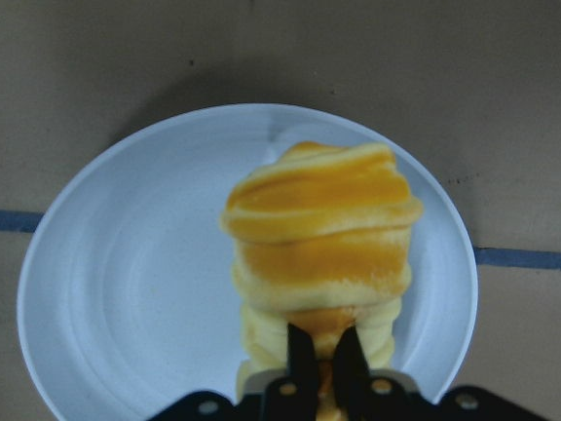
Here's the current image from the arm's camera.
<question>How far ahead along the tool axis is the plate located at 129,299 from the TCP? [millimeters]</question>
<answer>53 mm ahead.</answer>
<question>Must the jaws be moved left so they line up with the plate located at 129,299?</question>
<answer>Yes</answer>
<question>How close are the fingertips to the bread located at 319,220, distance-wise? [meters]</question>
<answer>I'd put it at 0.05 m.</answer>
